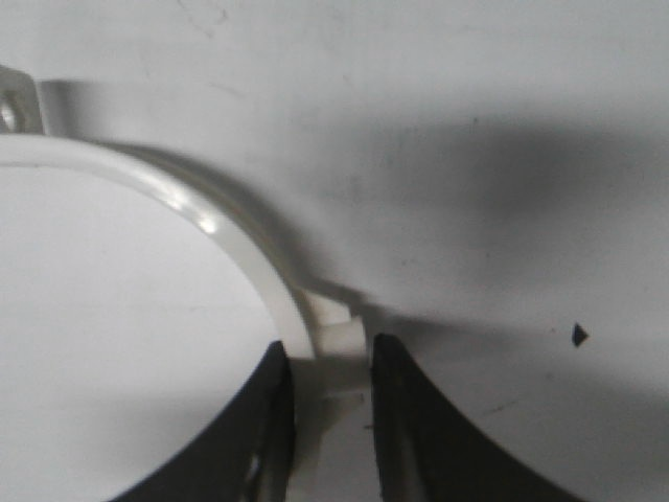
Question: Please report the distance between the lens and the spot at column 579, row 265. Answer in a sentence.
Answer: In this image, the depth of the spot at column 579, row 265 is roughly 13.6 cm.

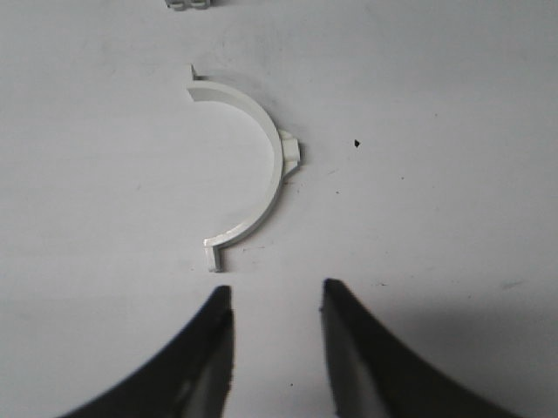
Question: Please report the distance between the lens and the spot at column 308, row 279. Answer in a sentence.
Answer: In this image, the depth of the spot at column 308, row 279 is roughly 29.5 cm.

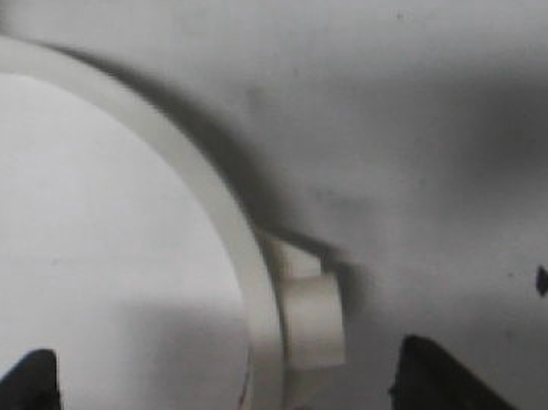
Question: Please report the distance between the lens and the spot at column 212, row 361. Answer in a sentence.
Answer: In this image, the depth of the spot at column 212, row 361 is roughly 16.1 cm.

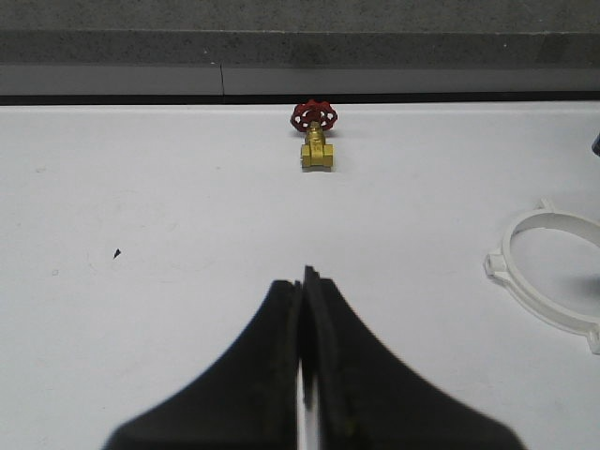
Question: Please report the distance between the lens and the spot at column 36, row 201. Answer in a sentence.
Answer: In this image, the depth of the spot at column 36, row 201 is roughly 45.8 cm.

